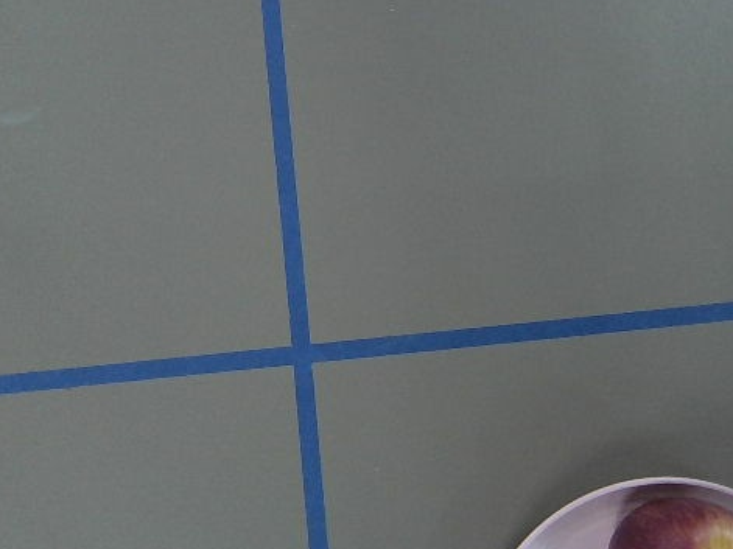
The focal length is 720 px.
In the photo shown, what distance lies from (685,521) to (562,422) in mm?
82

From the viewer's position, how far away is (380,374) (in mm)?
392

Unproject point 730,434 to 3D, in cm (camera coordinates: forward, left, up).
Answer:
(39.1, -19.9, -8.8)

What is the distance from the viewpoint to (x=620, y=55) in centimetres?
40.5

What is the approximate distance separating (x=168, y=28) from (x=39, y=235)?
134 millimetres

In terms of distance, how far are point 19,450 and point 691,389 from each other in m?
0.363

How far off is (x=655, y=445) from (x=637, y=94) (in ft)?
0.643

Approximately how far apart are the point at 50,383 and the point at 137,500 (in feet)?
0.254

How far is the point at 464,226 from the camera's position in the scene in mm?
398

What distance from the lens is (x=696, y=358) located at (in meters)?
0.394

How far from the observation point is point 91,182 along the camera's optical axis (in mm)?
398

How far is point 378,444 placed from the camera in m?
0.389

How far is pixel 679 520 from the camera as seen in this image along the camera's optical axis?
1.075 ft

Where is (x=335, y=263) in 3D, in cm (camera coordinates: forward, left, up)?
(39.6, 1.7, 0.6)

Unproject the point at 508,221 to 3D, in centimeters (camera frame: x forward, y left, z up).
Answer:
(39.8, -7.9, 2.9)

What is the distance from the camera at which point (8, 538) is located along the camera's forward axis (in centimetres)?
38.4

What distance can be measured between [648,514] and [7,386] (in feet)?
1.095

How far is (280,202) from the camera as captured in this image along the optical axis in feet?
1.305
